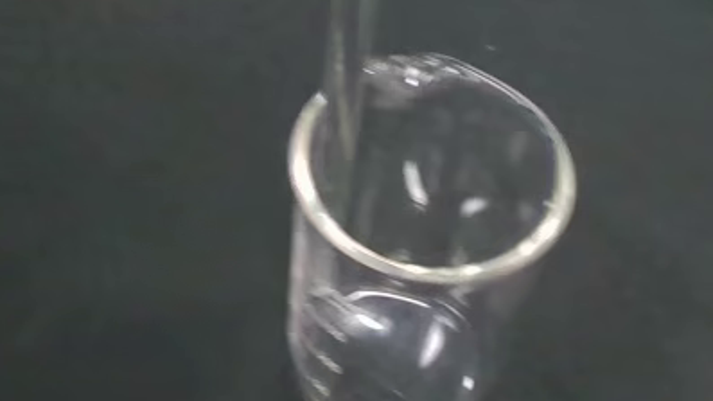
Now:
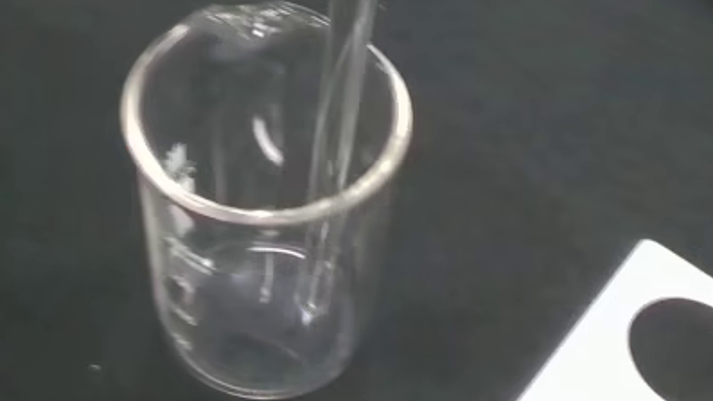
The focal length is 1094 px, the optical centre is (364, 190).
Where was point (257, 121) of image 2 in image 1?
[409, 167]
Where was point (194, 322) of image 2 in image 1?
[339, 370]
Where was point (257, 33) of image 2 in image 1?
[411, 82]
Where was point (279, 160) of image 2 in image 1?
[425, 206]
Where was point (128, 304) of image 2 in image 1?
[257, 342]
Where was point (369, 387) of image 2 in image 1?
out of view
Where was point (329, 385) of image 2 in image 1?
out of view
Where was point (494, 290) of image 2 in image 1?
[624, 346]
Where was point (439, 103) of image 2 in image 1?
hidden
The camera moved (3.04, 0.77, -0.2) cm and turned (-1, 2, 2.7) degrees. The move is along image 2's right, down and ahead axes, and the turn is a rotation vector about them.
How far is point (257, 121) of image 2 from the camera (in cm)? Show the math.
Match in image 1: (409, 167)
Lens distortion: small
Without the rotation = (409, 167) rotated by (1, -2, -2.7) degrees = (369, 147)
Shift in x = 369 - 257 = 112 px
Pixels from centre = 369 - 364 = 5 px
Depth = (focal length * move right - pixels from centre * move ahead) / shift = (1094 * 3.04 - 5 * (-0.2)) / 112 = (3325.76 - (-1)) / 112 = 3326.76 / 112 = 29.7 cm
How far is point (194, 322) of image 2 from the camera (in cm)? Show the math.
Match in image 1: (339, 370)
Lens distortion: small
Without the rotation = (339, 370) rotated by (1, -2, -2.7) degrees = (309, 353)
Shift in x = 309 - 194 = 115 px
Pixels from centre = 309 - 364 = -55 px
Depth = (focal length * move right - pixels from centre * move ahead) / shift = (1094 * 3.04 - (-55) * (-0.2)) / 115 = (3325.76 - 11) / 115 = 3314.76 / 115 = 28.8 cm
